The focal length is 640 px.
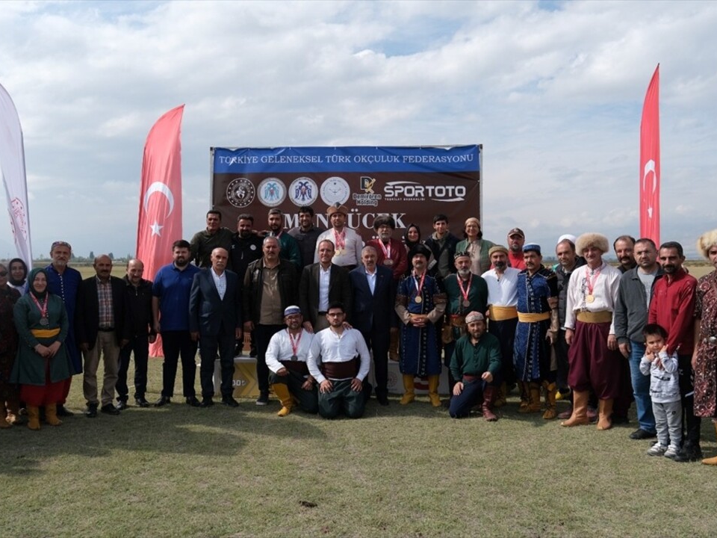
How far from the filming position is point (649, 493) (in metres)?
4.01

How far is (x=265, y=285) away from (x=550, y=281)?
113 inches

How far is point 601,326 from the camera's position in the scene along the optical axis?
5.65m

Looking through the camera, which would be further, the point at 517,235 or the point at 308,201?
the point at 308,201

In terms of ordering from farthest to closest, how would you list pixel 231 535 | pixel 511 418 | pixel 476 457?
pixel 511 418, pixel 476 457, pixel 231 535

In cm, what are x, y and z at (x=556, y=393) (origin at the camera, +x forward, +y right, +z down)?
(631, 195, 123)

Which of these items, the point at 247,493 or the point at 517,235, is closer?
the point at 247,493

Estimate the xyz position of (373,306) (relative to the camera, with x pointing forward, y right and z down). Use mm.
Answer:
(6624, 159, 393)

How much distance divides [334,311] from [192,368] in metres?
1.66

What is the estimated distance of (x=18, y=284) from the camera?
5978mm

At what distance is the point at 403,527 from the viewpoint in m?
3.47

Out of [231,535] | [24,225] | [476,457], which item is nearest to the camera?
[231,535]

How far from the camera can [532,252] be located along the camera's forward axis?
629 centimetres

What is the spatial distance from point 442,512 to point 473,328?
273cm

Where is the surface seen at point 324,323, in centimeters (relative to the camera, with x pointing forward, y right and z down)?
(668, -36, 57)

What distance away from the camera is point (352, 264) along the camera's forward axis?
23.5ft

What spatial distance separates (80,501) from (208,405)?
8.67ft

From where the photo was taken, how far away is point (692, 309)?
4.82m

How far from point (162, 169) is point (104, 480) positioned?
6.10 m

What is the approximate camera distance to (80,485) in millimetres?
4129

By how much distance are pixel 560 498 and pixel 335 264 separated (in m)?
3.46

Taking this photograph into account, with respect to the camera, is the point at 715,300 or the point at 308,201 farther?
the point at 308,201

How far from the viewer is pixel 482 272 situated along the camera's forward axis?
283 inches
